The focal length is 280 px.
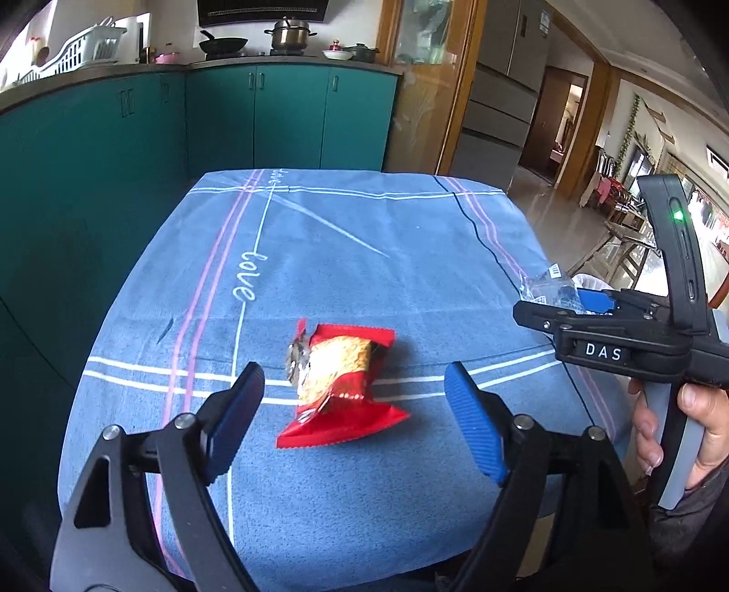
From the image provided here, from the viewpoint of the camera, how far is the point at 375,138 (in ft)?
5.315

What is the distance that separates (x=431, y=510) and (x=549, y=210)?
2.999 meters

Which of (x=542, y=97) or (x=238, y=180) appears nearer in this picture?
(x=238, y=180)

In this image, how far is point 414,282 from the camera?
268 mm

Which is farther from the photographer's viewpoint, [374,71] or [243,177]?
[374,71]

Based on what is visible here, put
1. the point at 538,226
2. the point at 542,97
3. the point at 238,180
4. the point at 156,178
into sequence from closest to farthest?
the point at 238,180
the point at 156,178
the point at 538,226
the point at 542,97

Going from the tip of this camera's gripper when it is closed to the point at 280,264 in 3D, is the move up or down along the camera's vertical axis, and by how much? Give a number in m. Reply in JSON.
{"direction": "up", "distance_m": 0.062}

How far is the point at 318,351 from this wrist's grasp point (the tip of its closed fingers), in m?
0.047

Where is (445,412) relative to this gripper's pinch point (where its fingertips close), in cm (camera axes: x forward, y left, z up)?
(4.0, -6.3, -4.7)

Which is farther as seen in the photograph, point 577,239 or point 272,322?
point 577,239

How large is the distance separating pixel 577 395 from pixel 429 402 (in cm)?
15.8

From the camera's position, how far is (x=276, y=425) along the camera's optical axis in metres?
0.152

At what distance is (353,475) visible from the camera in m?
0.135

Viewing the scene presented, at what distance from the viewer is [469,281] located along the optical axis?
282 millimetres

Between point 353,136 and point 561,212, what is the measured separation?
7.693 feet

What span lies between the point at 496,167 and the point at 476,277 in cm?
196.8

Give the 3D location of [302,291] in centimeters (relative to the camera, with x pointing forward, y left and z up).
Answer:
(23.9, 4.3, 0.2)

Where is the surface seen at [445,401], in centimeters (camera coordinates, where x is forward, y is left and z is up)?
(17.7, -6.4, -7.5)

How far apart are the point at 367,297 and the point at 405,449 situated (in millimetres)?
134

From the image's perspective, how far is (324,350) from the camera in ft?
0.561

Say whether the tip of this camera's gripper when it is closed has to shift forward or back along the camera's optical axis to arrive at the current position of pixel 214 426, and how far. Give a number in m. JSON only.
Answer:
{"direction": "back", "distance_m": 0.066}

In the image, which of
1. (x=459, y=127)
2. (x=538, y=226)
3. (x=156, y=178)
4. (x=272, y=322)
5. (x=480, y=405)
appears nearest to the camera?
(x=480, y=405)

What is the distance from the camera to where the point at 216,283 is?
23.1cm

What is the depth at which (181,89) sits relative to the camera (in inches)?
39.50

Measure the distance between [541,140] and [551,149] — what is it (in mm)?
306

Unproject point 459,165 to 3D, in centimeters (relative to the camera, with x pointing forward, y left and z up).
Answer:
(168.6, -73.1, 87.2)

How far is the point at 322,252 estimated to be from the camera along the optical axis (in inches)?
11.22
